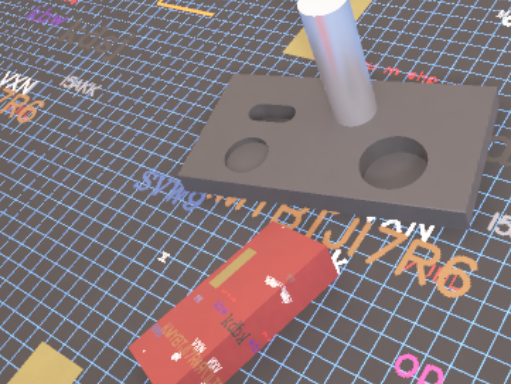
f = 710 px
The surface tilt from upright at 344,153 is 90°.
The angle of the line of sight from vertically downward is 43°.
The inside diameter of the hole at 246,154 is 1 inch.
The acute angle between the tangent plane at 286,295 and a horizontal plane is 89°.
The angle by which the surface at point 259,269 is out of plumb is 64°.
